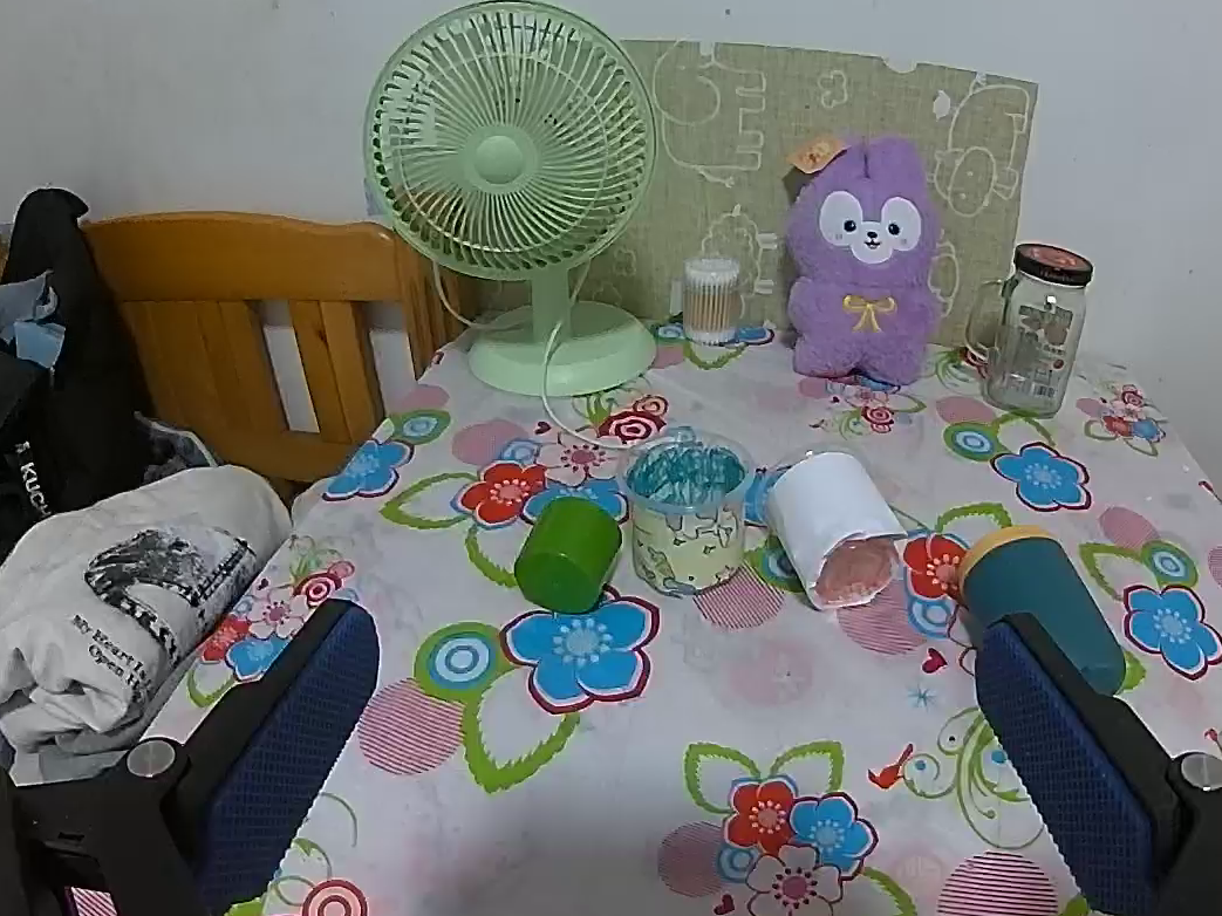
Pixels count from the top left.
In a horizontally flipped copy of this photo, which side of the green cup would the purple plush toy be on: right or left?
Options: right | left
left
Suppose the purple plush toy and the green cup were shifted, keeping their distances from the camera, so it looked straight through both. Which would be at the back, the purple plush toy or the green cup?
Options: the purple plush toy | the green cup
the purple plush toy
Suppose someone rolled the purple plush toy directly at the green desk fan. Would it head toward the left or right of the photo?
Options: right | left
left
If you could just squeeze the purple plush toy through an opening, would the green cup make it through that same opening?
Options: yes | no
yes
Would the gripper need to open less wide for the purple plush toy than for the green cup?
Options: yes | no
no
